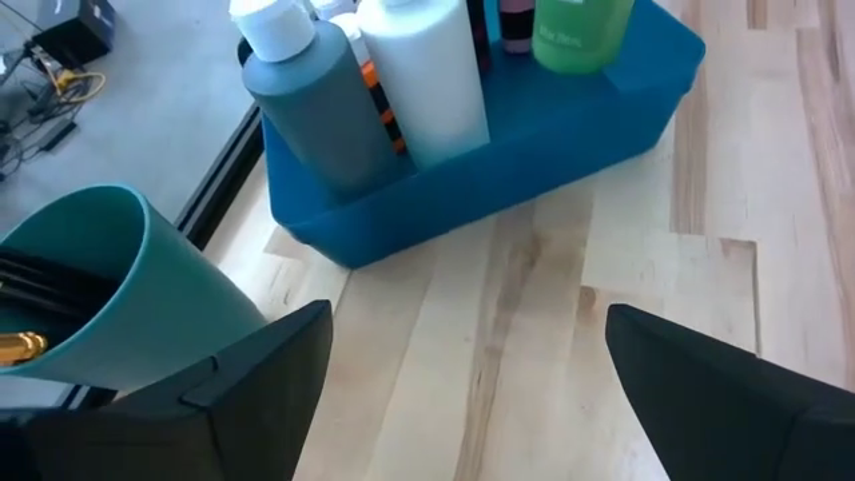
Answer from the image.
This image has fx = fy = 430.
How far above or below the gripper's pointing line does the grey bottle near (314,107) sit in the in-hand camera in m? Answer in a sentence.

In the gripper frame, the vertical correction needed to align with the grey bottle near (314,107) is 0.047 metres up.

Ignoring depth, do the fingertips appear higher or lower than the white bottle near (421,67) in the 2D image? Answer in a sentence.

The fingertips are lower in the 2D image.

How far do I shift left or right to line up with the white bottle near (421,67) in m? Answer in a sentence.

The lateral shift required before the jaws line up with the white bottle near (421,67) is 0.015 metres left.

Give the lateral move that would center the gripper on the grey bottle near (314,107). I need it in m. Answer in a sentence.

Taken left-right from the claw, the grey bottle near (314,107) is located 0.060 metres left.

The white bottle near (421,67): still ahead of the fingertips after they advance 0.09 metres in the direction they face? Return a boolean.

true

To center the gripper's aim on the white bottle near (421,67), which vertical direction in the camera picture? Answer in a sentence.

To line up on the white bottle near (421,67), the camera view shows the gripper should go up.

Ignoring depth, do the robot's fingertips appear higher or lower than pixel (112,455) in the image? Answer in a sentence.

The robot's fingertips are higher in the image.

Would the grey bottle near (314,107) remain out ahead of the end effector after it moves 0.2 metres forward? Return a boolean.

false

